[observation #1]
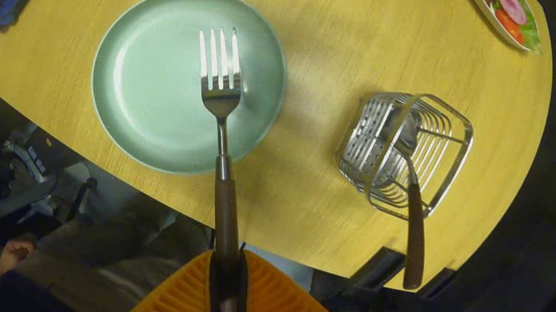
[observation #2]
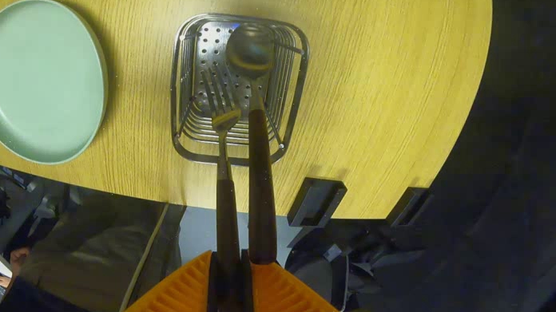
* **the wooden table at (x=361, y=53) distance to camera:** 0.242 metres
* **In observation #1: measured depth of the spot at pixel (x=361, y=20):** 0.249 metres
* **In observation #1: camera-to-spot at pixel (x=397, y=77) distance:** 0.265 metres
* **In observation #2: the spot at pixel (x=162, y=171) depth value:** 0.275 metres
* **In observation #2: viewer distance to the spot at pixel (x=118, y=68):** 0.210 metres
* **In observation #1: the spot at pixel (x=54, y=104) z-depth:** 0.254 metres
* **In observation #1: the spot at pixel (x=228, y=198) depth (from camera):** 0.151 metres
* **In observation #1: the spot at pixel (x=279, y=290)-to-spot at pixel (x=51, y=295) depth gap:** 0.092 metres
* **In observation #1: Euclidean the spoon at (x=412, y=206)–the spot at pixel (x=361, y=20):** 0.225 metres
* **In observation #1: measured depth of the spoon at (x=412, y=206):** 0.185 metres
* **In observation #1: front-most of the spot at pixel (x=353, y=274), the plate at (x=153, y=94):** the plate at (x=153, y=94)
